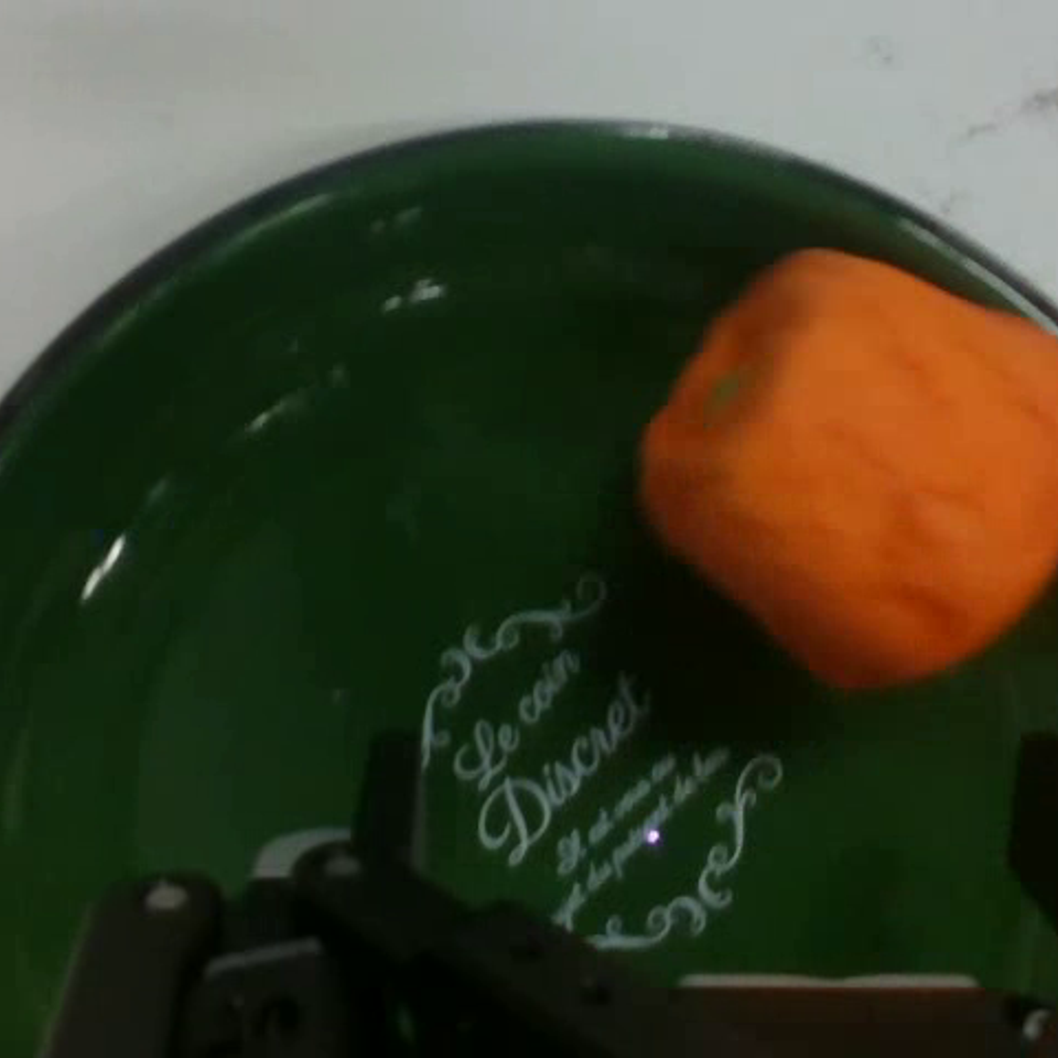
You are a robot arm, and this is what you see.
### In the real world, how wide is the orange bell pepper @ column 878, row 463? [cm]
The span of the orange bell pepper @ column 878, row 463 from edge to edge is 5.9 centimetres.

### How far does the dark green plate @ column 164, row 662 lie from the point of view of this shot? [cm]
From the lens, the dark green plate @ column 164, row 662 is about 23.3 centimetres away.

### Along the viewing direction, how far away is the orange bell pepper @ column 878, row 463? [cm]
In camera coordinates, the orange bell pepper @ column 878, row 463 has a depth of 17.8 centimetres.

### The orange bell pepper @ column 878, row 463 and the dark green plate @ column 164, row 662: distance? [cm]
From the orange bell pepper @ column 878, row 463 to the dark green plate @ column 164, row 662 it is 12.6 centimetres.

